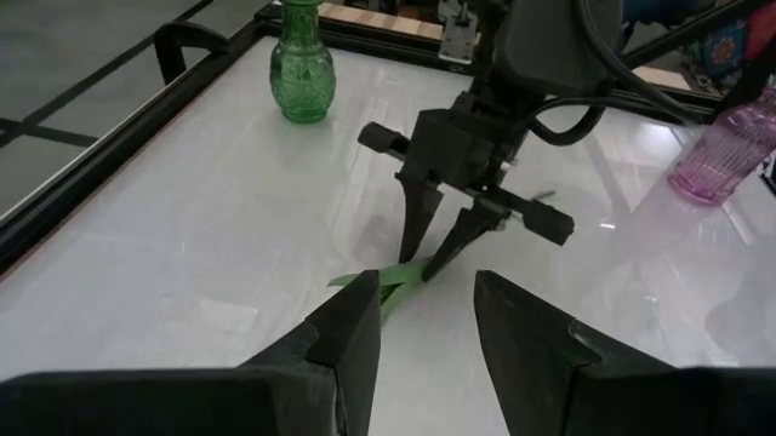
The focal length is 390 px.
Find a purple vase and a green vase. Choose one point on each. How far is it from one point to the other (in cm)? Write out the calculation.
Purple vase: at (736, 144), depth ≈ 40.8 cm
Green vase: at (303, 80), depth ≈ 42.4 cm
Difference in the image plane ≈ 46.3 cm
Depth difference = 42.4 − 40.8 = 1.6 cm
Total distance = √(difference in the image plane² + depth difference²) = √(46.3² + 1.6²) = 46.3 cm
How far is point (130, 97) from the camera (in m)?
1.913
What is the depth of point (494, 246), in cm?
37.0
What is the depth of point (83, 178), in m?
0.349
